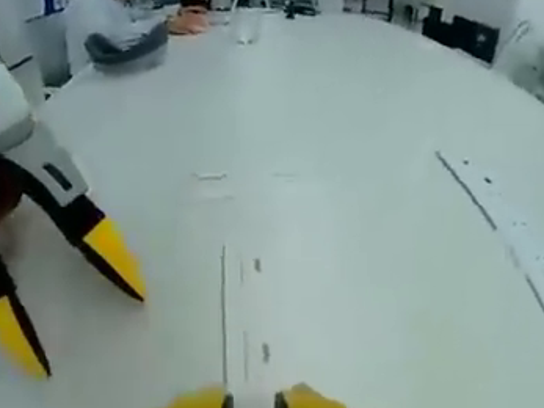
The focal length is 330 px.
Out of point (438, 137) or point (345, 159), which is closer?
point (345, 159)

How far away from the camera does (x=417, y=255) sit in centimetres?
21.6

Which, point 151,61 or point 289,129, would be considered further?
point 151,61

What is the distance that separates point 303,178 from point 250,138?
86 millimetres

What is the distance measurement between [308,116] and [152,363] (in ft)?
1.048

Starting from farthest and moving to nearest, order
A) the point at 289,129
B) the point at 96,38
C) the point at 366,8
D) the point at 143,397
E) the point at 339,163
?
the point at 366,8, the point at 96,38, the point at 289,129, the point at 339,163, the point at 143,397

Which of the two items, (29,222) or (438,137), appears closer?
(29,222)

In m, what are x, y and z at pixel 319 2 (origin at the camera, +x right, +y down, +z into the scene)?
(0.904, -3.690, 5.213)

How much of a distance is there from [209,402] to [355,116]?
370 millimetres

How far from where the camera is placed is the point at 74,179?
175 mm

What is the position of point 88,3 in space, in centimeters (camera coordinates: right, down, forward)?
(-65.8, -76.6, 93.0)

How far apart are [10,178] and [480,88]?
829 mm

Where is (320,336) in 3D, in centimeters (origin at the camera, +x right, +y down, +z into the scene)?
(2.7, 7.0, 16.6)

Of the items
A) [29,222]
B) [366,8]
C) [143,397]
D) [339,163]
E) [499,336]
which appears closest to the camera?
[143,397]

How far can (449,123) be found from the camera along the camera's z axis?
41.6cm

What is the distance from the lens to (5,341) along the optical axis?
0.120 metres

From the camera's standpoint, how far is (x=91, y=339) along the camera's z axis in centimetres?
15.5

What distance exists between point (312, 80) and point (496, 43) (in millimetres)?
2249

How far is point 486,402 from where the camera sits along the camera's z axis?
0.422 ft

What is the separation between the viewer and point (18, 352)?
12.2 cm

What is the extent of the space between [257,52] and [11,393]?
27.77 inches

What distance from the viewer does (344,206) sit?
0.255 meters

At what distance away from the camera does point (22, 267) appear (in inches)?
7.49
